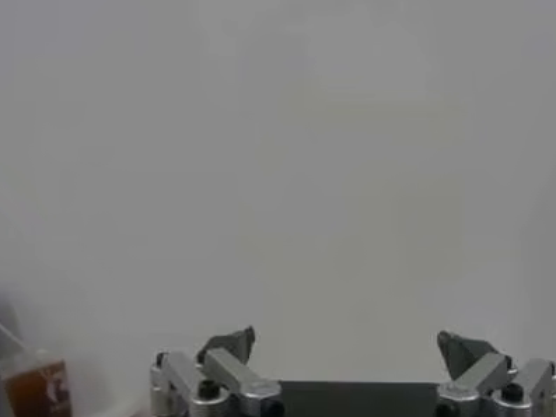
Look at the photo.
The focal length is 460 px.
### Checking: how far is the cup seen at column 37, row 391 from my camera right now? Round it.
68 centimeters

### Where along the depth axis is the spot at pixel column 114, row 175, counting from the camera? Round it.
78 centimeters

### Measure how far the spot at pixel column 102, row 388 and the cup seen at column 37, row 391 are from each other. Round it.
10 centimeters

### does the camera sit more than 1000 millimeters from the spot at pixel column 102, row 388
Nope

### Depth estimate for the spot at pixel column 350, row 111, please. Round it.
70 centimeters

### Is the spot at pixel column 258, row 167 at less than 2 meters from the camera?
Yep

